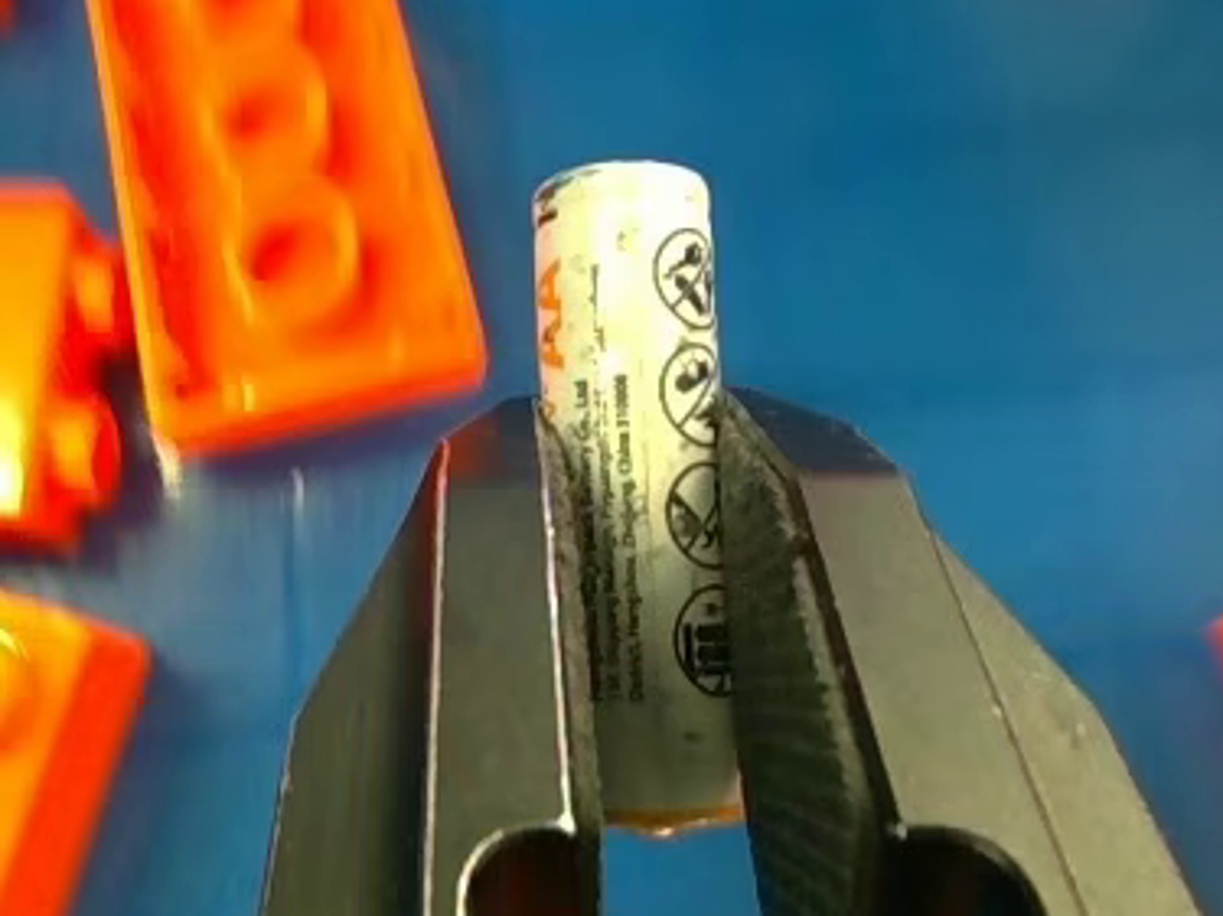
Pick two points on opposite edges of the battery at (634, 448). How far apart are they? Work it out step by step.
Physical size ≈ 4.9 cm
Edge pixels: (616, 161), (658, 828)
Size in the image = √((658 − 616)² + (828 − 161)²) = 668 px
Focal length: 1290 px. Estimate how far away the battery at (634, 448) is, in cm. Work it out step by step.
Distance = focal length × physical size / size in the image = 1290 × 4.9 / 668 = 9.5 cm
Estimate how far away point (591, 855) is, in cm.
6.0
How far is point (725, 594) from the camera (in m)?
0.089
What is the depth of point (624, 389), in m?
0.094
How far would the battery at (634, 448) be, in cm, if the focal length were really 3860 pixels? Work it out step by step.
Distance = focal length × physical size / size in the image = 3860 × 4.9 / 668 = 28.3 cm
